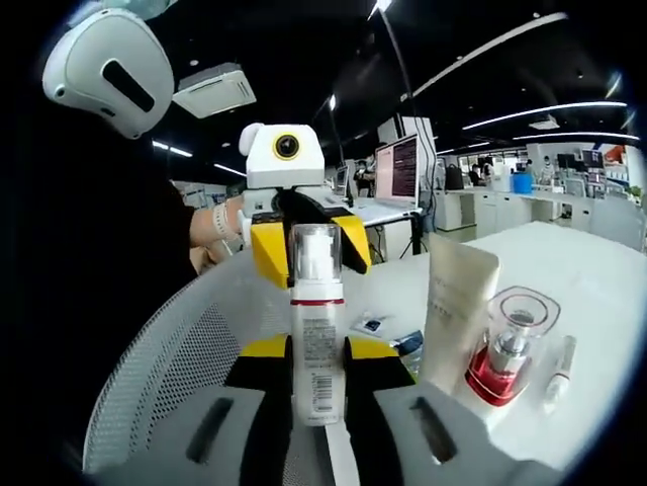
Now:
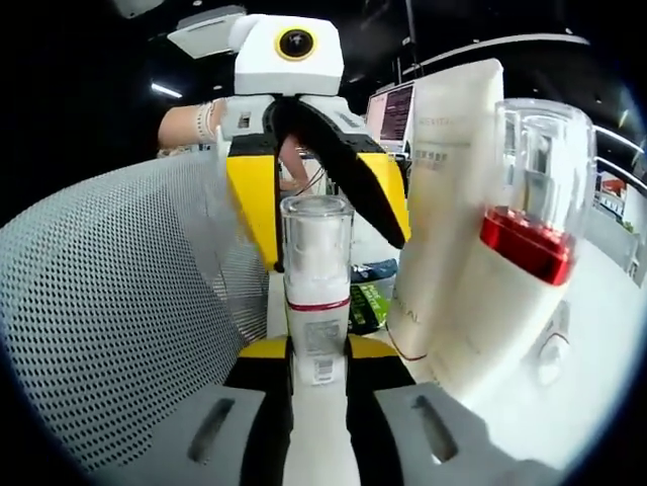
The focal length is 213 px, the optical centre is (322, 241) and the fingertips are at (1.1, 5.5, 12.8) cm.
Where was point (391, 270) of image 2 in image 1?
[418, 342]
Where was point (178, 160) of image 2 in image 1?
[218, 271]
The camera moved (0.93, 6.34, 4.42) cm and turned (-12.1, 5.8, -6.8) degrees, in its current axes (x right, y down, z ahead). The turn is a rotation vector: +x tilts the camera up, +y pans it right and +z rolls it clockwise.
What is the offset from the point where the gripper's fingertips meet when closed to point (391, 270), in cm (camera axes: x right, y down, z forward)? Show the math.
Match in image 1: (418, 342)
Lens distortion: too large to triangulate
Depth ≈ 24.8 cm
Right of the camera ≈ 8.4 cm
Down from the camera ≈ 3.5 cm
Offset = (right, down, depth) − fingertips = (8.4, 3.5, 24.8) − (1.1, 5.5, 12.8) = (7.3, -2.0, 12.0) cm
Between the fingers? no
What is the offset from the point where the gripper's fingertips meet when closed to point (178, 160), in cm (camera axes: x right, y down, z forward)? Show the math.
Match in image 1: (218, 271)
Lens distortion: too large to triangulate
Depth ≈ 19.5 cm
Right of the camera ≈ -16.9 cm
Down from the camera ≈ -9.5 cm
Offset = (right, down, depth) − fingertips = (-16.9, -9.5, 19.5) − (1.1, 5.5, 12.8) = (-18.0, -15.0, 6.7) cm
Between the fingers? no
